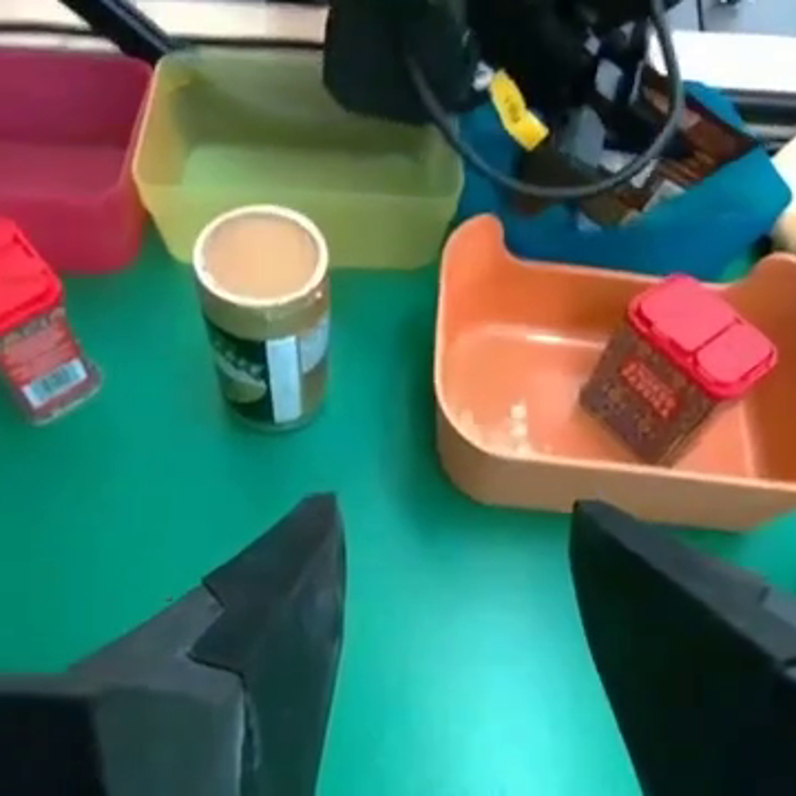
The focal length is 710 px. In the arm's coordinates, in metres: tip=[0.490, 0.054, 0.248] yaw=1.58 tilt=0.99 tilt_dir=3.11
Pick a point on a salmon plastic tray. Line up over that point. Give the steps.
Salmon plastic tray: pixel (779, 454)
Going straight down, the gripper lands at: (384, 775)
Gap right in the image ≈ 0.209 m
Gap up in the image ≈ 0.155 m
Image right, in the arm's axes = (cos(yaw), sin(yaw)) = (cos(1.58), sin(1.58)) = (-0.009, 1.000)
Image up, in the arm's axes = (-sin(yaw), cos(yaw)) = (-1.000, -0.009)
Move = gap right * image right + gap up * image up = 0.209 * (-0.009, 1.000) + 0.155 * (-1.000, -0.009) = (-0.157, 0.208) m
Target = tip + move = (0.490, 0.054) + (-0.157, 0.208) = (0.333, 0.262) m
Distance to move = sqrt((-0.157)^2 + 0.208^2) = 0.261 m
Lined up already (within 0.02 m)? 0.261 >= 0.02, so no
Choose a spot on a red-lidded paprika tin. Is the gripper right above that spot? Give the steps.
Red-lidded paprika tin: pixel (686, 357)
Going straight down, the gripper lands at: (384, 775)
Gap right in the image ≈ 0.135 m
Gap up in the image ≈ 0.165 m
Image right, in the arm's axes = (cos(yaw), sin(yaw)) = (cos(1.58), sin(1.58)) = (-0.009, 1.000)
Image up, in the arm's axes = (-sin(yaw), cos(yaw)) = (-1.000, -0.009)
Move = gap right * image right + gap up * image up = 0.135 * (-0.009, 1.000) + 0.165 * (-1.000, -0.009) = (-0.166, 0.134) m
Target = tip + move = (0.490, 0.054) + (-0.166, 0.134) = (0.324, 0.188) m
Distance to move = sqrt((-0.166)^2 + 0.134^2) = 0.213 m
Lined up (within 0.02 m)? 0.213 >= 0.02, so no
